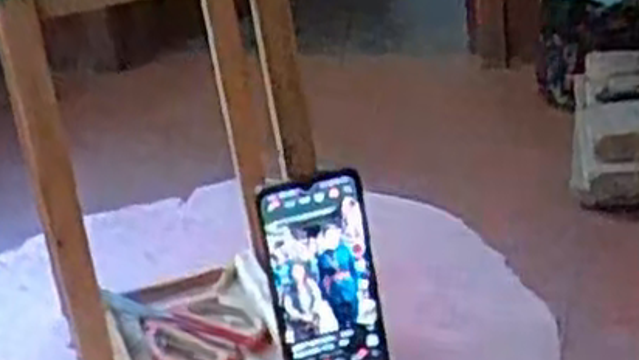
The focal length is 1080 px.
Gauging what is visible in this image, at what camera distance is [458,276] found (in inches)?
35.57

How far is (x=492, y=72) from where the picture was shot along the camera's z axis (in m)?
2.062

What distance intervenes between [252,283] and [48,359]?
17.7 centimetres

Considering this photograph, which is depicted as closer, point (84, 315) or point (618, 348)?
point (84, 315)

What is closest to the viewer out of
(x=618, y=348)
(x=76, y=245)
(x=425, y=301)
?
(x=76, y=245)

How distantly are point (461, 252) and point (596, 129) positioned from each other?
94.5cm

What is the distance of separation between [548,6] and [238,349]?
51.71 inches

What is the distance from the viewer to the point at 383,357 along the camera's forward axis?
0.788 metres

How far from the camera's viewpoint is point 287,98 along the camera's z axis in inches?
27.94

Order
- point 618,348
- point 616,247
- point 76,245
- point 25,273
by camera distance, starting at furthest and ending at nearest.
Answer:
point 616,247, point 618,348, point 25,273, point 76,245

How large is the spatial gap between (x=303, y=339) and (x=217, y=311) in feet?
0.515

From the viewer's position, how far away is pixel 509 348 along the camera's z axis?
84.2 cm

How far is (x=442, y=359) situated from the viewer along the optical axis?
32.17 inches

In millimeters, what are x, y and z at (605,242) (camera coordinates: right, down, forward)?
(460, 101, 1743)

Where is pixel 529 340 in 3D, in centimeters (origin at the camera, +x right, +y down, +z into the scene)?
(16.3, 12.4, 84.8)

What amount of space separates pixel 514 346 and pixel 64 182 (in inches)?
14.38

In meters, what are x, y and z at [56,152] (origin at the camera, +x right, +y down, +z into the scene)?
(-0.169, -0.018, 0.702)

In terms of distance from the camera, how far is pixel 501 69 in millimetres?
2077

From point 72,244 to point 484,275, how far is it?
355mm

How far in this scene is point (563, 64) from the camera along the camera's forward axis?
1.938 m

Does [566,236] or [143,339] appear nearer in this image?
[143,339]

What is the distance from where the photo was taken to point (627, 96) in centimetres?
174.2

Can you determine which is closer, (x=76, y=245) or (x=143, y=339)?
(x=76, y=245)
